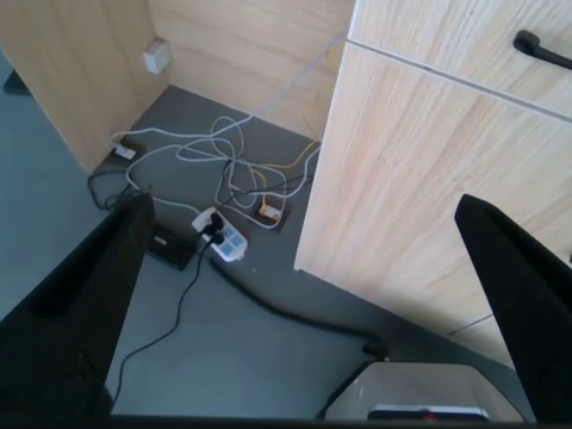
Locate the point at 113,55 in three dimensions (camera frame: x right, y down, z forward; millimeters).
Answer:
(-459, -425, 1046)

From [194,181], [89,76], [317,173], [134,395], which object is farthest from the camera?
[194,181]

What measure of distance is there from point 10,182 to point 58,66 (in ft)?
1.362

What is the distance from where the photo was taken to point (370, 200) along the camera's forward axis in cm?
65.5

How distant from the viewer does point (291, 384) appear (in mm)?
916

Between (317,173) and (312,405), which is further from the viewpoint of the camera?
(312,405)

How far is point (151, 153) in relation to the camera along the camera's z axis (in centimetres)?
117.8

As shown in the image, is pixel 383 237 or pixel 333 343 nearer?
pixel 383 237

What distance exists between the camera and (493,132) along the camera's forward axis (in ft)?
1.502

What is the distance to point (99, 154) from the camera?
114.2cm

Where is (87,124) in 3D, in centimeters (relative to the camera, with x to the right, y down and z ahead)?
(-53.8, -24.4, 106.0)

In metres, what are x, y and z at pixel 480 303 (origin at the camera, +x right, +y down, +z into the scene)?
(0.383, 0.175, 0.772)

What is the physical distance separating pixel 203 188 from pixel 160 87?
40.0 cm

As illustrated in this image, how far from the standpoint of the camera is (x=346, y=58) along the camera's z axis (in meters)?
0.461

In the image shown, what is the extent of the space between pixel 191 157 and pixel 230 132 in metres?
0.149

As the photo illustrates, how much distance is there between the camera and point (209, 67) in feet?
3.847

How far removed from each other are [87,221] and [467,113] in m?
0.984

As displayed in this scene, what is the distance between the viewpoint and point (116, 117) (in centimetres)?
114.7

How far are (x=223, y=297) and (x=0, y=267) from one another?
57.6 centimetres

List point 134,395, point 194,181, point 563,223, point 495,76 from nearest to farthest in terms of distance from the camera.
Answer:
point 495,76, point 563,223, point 134,395, point 194,181

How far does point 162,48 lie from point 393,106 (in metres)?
0.913

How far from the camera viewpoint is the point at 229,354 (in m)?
0.935

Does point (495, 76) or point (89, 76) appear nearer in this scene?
point (495, 76)
